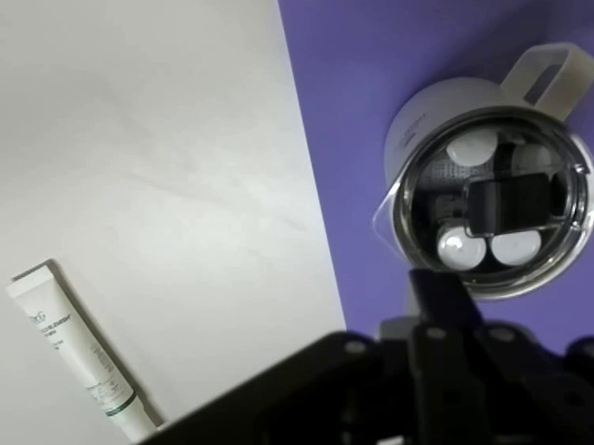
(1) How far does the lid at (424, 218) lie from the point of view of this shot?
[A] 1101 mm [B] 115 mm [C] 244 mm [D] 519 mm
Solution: C
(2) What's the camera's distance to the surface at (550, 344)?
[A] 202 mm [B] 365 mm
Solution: B
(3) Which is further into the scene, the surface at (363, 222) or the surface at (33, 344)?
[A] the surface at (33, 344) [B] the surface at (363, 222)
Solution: A
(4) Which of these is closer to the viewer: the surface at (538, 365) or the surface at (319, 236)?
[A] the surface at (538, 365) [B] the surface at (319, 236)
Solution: A
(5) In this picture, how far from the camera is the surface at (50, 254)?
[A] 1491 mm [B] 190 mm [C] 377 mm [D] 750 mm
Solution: C
